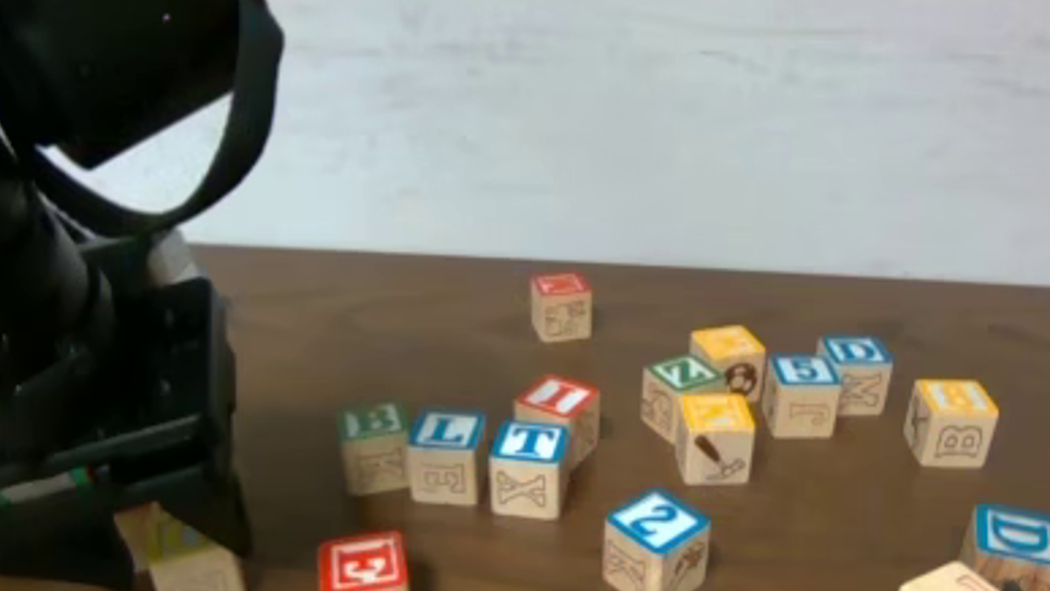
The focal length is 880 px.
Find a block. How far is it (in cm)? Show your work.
Position in the image: (657, 530)
Edges: (608, 519), (700, 580)
Apparent size = √((700 − 608)² + (580 − 519)²) = 110 px
Real size ≈ 4.4 cm
Distance from the camera = focal length × real size / apparent size = 880 × 4.4 / 110 = 35.2 cm
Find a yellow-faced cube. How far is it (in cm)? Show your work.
Position in the image: (712, 437)
Edges: (716, 394), (716, 483)
Apparent size = 483 − 394 = 89 px
Real size ≈ 4.1 cm
Distance from the camera = focal length × real size / apparent size = 880 × 4.1 / 89 = 40.5 cm
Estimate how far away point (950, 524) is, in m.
0.38
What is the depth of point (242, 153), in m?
0.23
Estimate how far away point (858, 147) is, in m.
0.56
